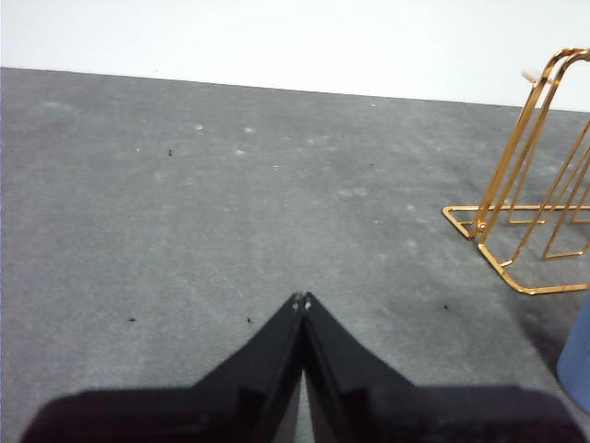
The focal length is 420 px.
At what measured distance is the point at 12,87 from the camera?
0.550 metres

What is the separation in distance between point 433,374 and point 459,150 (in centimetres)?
39.4

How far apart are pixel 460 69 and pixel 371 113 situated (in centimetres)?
22.4

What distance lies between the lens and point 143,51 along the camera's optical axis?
635 mm

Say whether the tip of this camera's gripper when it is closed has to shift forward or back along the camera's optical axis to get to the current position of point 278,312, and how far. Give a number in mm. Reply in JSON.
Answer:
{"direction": "back", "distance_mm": 18}

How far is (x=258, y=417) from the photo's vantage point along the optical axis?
0.224 feet

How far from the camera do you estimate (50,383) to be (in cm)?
22.1

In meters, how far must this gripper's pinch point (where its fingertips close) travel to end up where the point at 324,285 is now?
0.181

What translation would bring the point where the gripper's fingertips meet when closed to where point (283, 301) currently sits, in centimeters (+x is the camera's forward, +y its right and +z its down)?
(16.0, -1.3, 2.9)

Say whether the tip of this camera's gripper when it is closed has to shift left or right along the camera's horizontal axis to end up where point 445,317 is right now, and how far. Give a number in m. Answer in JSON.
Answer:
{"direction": "right", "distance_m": 0.103}

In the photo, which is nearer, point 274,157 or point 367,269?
point 367,269

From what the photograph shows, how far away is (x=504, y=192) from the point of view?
1.148 ft

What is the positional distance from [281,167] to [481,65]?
1.660ft

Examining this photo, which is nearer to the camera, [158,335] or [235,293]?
[158,335]

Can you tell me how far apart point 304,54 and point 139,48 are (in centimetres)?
25.4

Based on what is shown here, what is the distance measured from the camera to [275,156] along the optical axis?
1.596 feet

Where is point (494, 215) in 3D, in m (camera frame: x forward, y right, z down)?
(0.359, 0.165, -0.005)

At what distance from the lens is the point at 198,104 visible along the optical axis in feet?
1.927

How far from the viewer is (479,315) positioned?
30.8 cm

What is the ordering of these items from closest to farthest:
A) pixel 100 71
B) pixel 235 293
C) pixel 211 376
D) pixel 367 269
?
pixel 211 376
pixel 235 293
pixel 367 269
pixel 100 71

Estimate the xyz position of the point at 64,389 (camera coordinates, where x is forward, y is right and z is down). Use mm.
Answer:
(219, -124, 88)

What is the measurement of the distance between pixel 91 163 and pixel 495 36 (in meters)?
0.683

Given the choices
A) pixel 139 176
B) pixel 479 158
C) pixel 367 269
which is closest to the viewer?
pixel 367 269

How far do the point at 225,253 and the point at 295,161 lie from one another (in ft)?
0.610

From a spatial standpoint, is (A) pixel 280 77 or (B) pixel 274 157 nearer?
(B) pixel 274 157

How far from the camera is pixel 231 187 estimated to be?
41.2 centimetres

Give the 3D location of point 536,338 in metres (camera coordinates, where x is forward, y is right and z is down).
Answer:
(0.296, 0.165, 0.082)
